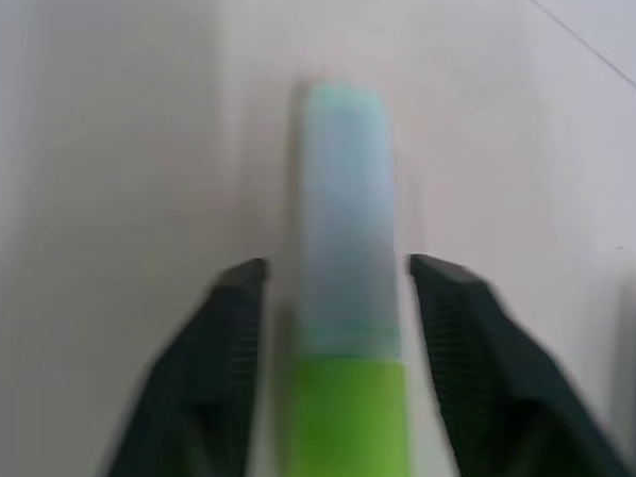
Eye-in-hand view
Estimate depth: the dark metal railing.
I can't spot any dark metal railing.
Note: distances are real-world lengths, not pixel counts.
What distance is there between the spot at pixel [237, 306] and the spot at pixel [455, 388]?
41 mm
Can you see a marker? Reply YES or NO.
YES
Find the depth of the spot at pixel [319, 321].
97 mm
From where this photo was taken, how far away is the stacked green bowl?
The camera can't see the stacked green bowl from here.
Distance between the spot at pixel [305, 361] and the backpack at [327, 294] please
I can't see the backpack here.
